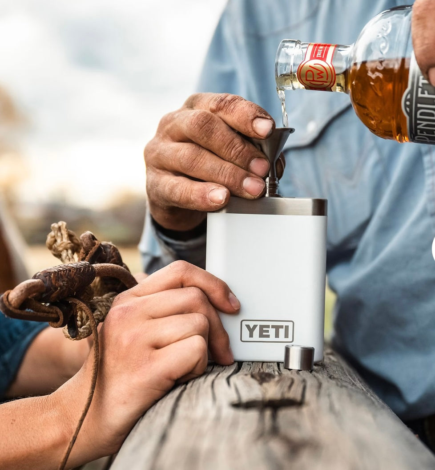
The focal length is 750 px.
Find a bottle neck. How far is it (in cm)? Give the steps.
Location: (312, 66)
Edge pixels: (275, 65), (349, 67)
Size in the image = √((349 − 275)² + (67 − 65)²) = 74 px
Actual size ≈ 5.4 cm
Distance = focal length × actual size ÷ size in the image = 750 × 5.4 ÷ 74 = 54.7 cm
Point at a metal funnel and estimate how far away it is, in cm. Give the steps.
Location: (273, 155)
Edge pixels: (269, 196), (276, 127)
Size in the image = √((276 − 269)² + (196 − 127)²) = 69 px
Actual size ≈ 5.0 cm
Distance = focal length × actual size ÷ size in the image = 750 × 5.0 ÷ 69 = 54.3 cm
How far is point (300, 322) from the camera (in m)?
0.528
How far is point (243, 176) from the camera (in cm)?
53.3
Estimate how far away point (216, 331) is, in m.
0.510
